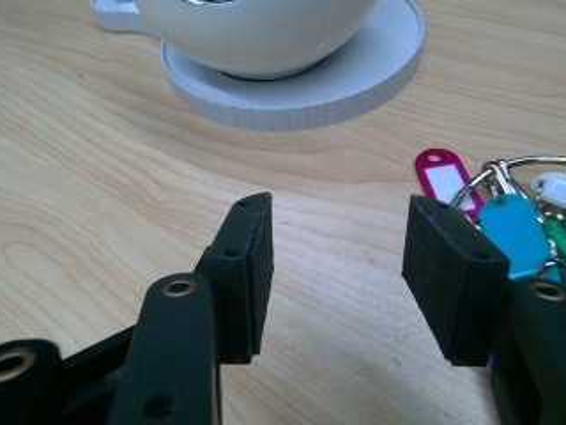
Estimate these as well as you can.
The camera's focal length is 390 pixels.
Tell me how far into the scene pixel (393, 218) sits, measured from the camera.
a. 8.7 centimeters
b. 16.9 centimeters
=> b. 16.9 centimeters
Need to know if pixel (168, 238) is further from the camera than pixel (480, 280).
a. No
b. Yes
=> b. Yes
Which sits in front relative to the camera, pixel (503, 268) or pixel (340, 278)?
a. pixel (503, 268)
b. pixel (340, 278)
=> a. pixel (503, 268)
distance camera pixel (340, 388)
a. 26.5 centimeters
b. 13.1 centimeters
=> b. 13.1 centimeters
